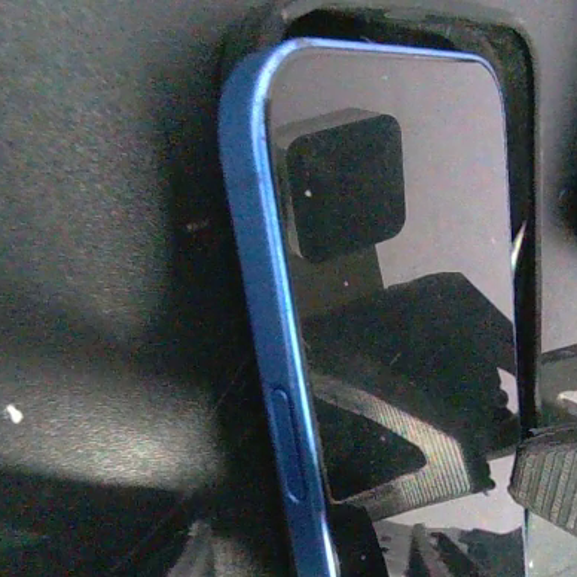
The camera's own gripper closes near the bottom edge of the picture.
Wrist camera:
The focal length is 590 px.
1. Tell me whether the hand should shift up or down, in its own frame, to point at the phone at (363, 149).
Move up.
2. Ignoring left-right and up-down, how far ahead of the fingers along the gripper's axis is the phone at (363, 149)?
0.019m ahead.
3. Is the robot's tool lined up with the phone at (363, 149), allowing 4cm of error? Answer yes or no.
No
